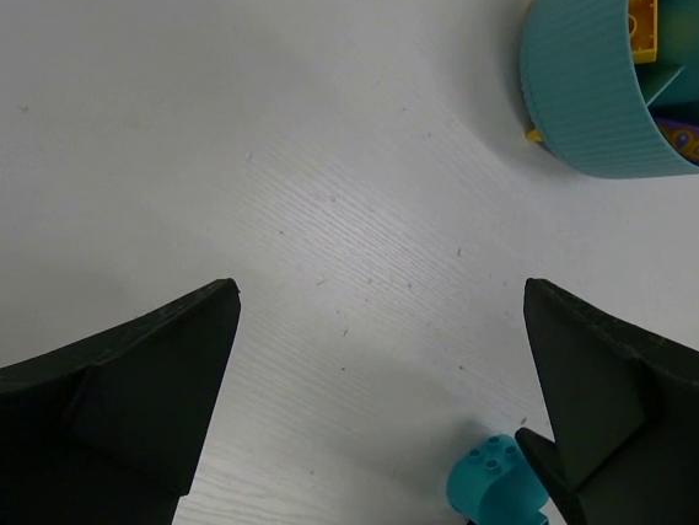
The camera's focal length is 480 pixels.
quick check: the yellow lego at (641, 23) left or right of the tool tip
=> From what I can see, right.
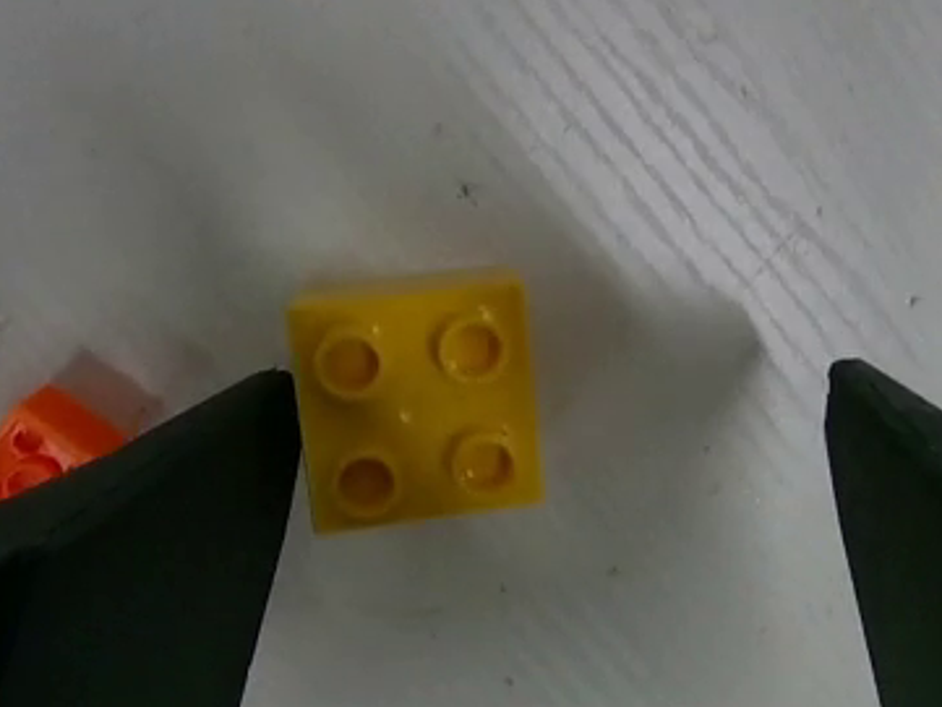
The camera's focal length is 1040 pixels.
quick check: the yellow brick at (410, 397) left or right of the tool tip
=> From what I can see, left.
